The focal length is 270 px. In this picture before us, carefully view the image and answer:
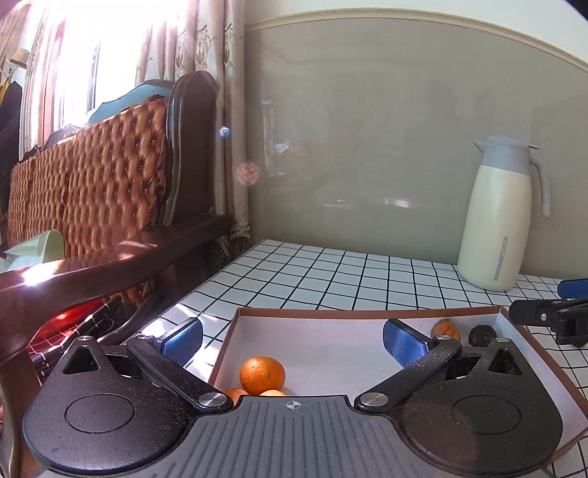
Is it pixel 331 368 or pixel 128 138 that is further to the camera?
pixel 128 138

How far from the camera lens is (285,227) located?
65.4 cm

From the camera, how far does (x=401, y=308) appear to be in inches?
14.52

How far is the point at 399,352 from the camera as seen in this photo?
0.378ft

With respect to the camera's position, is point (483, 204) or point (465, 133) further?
point (465, 133)

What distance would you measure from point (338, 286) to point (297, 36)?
558mm

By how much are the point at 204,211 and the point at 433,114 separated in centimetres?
54.2

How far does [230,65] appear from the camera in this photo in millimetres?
507

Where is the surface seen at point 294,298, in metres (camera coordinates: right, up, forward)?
(0.000, -0.064, 0.398)

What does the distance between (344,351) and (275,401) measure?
237 millimetres

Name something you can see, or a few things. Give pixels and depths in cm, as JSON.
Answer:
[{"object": "shallow box", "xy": [331, 313], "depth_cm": 28.0}, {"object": "wooden sofa", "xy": [110, 177], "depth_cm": 52.9}]

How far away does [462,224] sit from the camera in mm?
506

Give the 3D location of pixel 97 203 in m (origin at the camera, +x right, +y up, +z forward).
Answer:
(-0.489, 0.127, 0.549)

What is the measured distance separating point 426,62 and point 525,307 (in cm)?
52.8

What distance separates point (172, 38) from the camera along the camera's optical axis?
49.1 cm

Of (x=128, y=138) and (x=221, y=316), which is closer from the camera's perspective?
(x=221, y=316)

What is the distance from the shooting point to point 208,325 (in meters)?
0.326

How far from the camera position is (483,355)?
7.2cm
